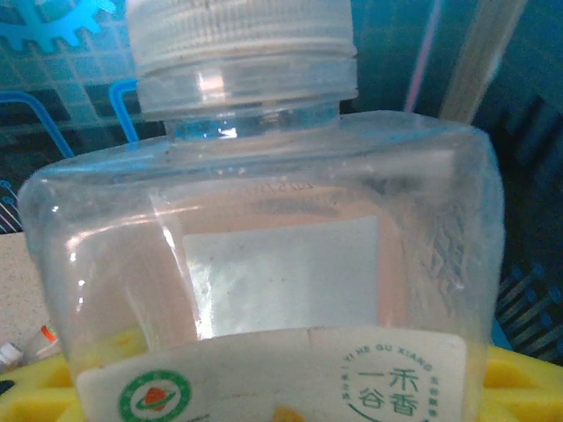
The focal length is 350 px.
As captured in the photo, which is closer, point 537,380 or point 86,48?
point 537,380

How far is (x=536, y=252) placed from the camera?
465mm

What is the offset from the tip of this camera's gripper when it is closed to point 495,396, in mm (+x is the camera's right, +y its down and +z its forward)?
(34, -4, -36)

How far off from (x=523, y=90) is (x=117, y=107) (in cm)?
58.1

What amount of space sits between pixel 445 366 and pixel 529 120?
50.9cm

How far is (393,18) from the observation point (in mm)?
473

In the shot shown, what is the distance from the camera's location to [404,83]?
1.802 feet

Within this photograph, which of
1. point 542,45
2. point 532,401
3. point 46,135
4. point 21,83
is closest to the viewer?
point 532,401

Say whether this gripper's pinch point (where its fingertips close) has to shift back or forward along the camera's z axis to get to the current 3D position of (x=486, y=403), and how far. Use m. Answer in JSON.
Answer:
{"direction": "back", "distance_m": 0.036}

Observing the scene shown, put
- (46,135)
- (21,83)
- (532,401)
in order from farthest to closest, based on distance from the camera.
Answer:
(46,135) > (21,83) > (532,401)

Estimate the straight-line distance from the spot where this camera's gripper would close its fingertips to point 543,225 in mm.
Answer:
492

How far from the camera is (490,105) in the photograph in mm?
519

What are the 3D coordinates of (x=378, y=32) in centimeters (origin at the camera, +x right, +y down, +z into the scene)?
(13.6, -25.8, 48.6)

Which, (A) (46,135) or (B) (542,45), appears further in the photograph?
(A) (46,135)

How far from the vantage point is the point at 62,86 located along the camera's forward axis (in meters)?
0.494

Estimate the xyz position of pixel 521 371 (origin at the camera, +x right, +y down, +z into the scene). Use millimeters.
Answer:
(44, 29, 64)

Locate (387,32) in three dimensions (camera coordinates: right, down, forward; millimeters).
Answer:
(149, -259, 487)

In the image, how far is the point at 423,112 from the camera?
596 millimetres

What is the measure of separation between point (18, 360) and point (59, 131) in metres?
0.351

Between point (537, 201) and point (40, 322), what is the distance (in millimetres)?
782

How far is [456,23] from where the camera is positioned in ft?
1.587

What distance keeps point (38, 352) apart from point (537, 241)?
0.723 meters

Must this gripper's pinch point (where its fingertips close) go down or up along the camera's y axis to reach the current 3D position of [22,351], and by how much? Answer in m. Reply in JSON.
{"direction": "down", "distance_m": 0.175}

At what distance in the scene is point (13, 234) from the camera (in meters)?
0.695

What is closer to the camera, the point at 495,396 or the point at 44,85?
the point at 495,396

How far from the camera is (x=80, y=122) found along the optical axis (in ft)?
1.772

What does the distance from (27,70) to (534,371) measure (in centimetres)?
61.6
